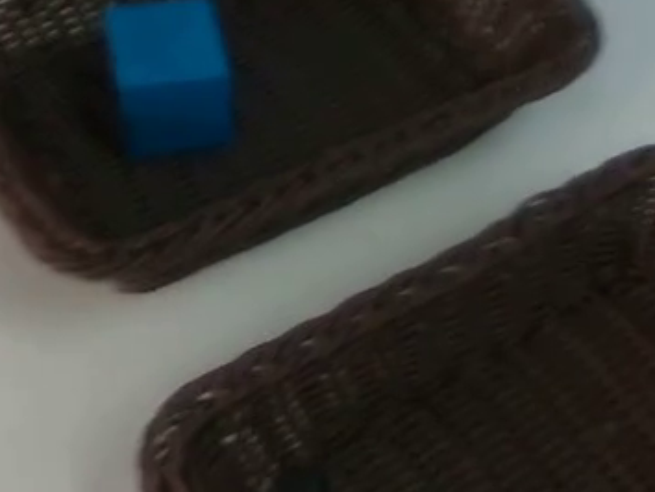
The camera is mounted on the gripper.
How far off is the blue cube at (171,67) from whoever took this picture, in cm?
About 49.8 cm.
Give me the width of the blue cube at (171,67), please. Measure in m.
About 0.050 m.
